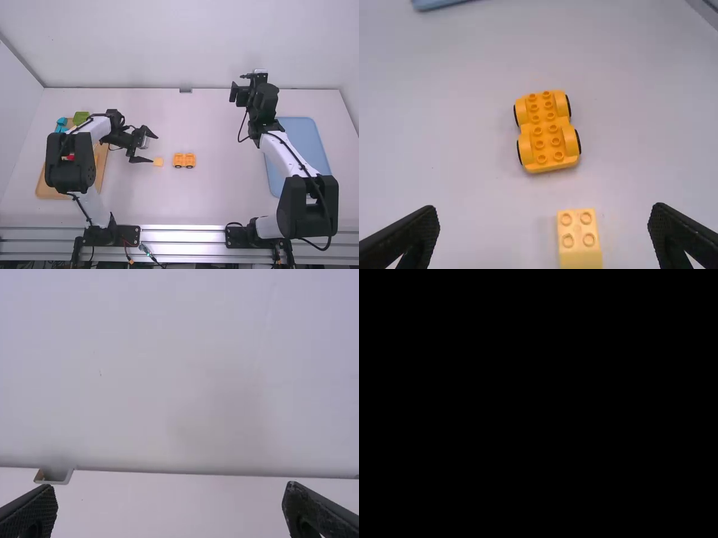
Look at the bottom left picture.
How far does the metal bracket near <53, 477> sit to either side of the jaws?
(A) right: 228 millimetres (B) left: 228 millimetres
(B) left: 228 millimetres
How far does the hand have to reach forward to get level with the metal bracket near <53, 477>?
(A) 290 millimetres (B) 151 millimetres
(A) 290 millimetres
